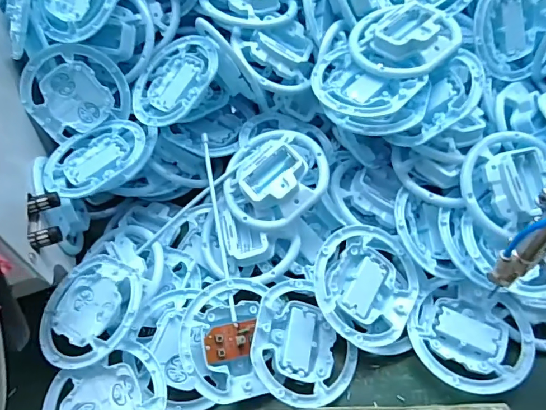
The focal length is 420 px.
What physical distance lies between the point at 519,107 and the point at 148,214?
40.5 cm

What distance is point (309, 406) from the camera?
34.5 cm

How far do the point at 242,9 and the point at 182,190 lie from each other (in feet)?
0.673

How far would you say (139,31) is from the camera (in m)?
0.450

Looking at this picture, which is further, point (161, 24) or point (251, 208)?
point (161, 24)

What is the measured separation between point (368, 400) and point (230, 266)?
16.9 cm

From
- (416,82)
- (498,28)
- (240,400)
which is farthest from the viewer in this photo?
(498,28)

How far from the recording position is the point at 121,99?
0.446 metres

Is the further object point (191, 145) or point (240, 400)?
point (191, 145)

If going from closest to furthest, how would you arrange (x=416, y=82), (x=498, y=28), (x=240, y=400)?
1. (x=240, y=400)
2. (x=416, y=82)
3. (x=498, y=28)

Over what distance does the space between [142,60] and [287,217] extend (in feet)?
0.778

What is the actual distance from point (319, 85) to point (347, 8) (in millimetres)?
101

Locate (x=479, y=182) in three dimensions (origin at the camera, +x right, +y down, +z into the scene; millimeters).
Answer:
(193, -21, 394)

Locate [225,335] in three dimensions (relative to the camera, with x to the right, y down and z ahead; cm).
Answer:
(-4.1, 11.4, 36.6)

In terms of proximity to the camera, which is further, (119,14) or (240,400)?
(119,14)

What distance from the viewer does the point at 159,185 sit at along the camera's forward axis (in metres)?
0.465

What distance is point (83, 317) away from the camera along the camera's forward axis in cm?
38.0

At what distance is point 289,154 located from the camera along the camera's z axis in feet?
1.302

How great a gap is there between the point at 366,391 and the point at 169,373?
0.568 ft

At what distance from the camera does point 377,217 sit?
16.38 inches

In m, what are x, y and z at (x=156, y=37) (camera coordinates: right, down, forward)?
(-0.128, -0.184, 0.460)

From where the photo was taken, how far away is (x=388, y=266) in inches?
15.62

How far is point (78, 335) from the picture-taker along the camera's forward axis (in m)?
0.362
